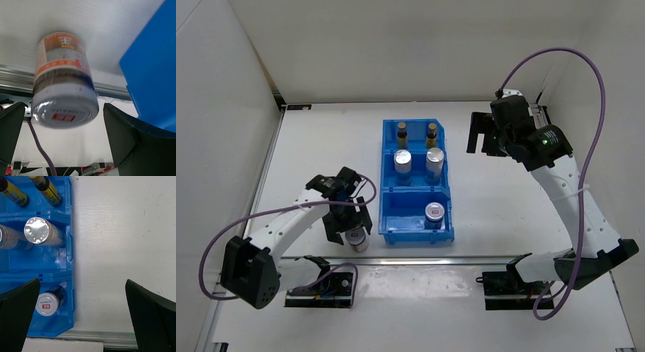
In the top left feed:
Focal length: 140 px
The gap from the gripper tips to the red-marked jar @ (64, 91) is around 4 cm.
